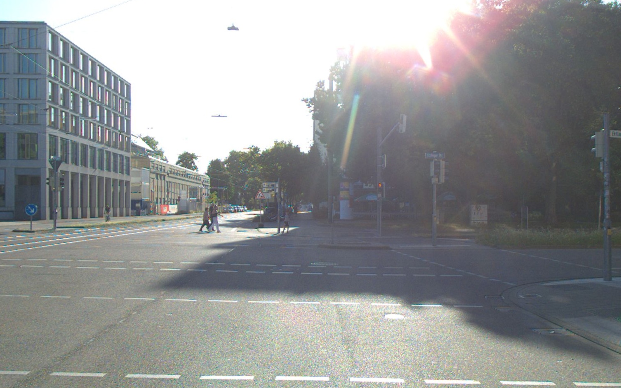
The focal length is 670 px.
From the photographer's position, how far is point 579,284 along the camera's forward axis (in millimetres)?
13867

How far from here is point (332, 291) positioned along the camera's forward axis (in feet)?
42.1

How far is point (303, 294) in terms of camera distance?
1233 cm

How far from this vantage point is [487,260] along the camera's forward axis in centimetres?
1965

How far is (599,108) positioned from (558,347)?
39.0 metres

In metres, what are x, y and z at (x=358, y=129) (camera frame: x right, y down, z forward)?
(3.40, -4.32, 46.61)

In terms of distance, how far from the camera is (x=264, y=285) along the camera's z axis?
13736 mm

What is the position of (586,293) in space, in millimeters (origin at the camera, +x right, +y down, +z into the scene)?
(5078, 1744, 12100)

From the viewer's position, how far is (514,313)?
34.3 feet

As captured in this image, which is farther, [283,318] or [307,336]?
[283,318]

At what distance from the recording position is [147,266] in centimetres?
1723

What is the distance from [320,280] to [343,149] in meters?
34.3

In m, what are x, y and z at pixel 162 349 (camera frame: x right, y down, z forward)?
(-1.65, 1.65, 7.45)

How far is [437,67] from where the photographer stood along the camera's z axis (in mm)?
44134

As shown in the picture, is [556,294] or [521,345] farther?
[556,294]

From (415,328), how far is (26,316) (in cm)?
541

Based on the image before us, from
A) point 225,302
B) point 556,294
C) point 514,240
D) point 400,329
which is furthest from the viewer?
point 514,240

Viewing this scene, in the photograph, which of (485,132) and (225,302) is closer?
(225,302)

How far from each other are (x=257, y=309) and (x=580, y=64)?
129 feet

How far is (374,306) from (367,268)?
6919mm

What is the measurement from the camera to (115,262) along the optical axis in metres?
18.3

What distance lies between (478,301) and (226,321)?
15.8ft

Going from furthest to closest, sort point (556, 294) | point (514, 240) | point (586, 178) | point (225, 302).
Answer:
1. point (586, 178)
2. point (514, 240)
3. point (556, 294)
4. point (225, 302)
